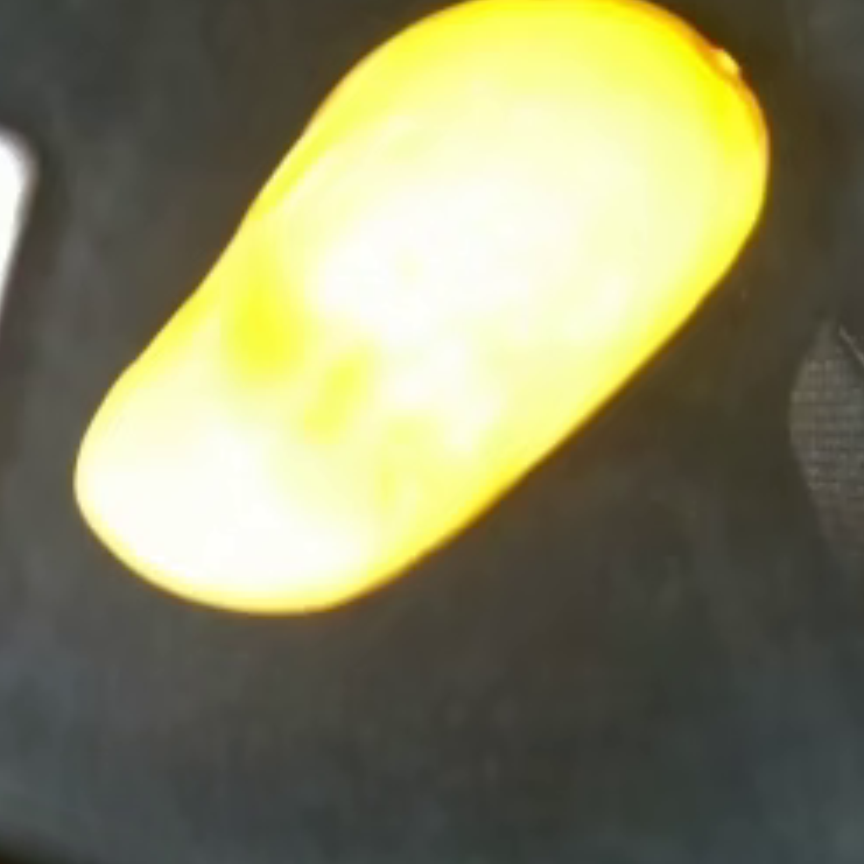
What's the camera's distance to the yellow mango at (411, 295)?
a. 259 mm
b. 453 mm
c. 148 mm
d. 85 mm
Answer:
c
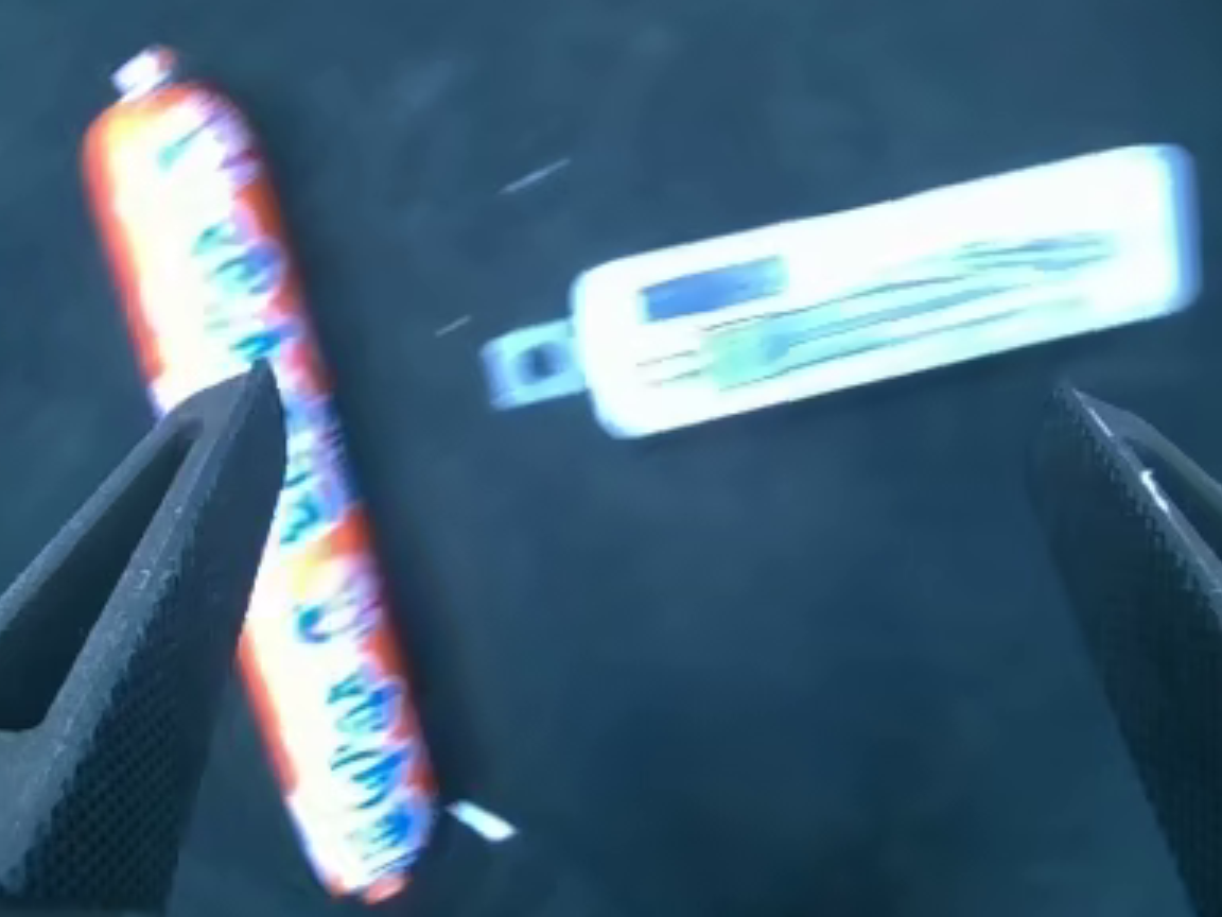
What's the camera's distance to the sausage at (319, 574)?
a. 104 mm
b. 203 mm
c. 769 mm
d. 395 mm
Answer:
b
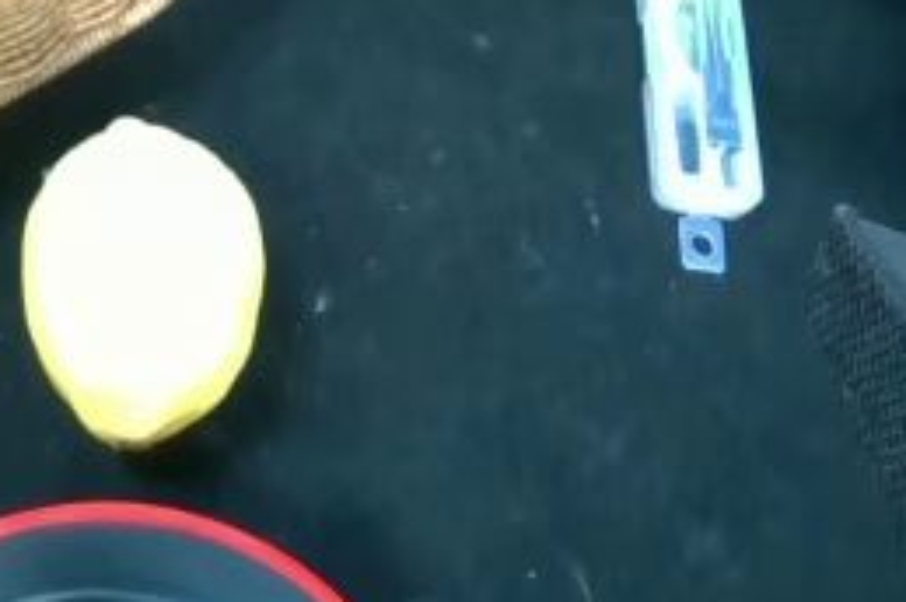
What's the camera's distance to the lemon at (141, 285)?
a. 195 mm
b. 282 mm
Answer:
b
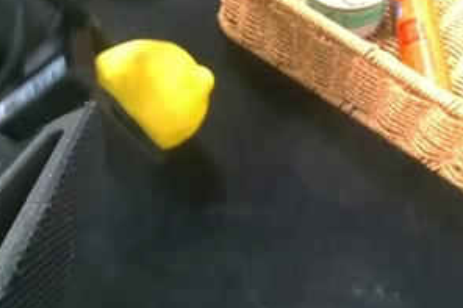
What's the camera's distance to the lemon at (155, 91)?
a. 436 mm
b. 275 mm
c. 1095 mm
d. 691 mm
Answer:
b
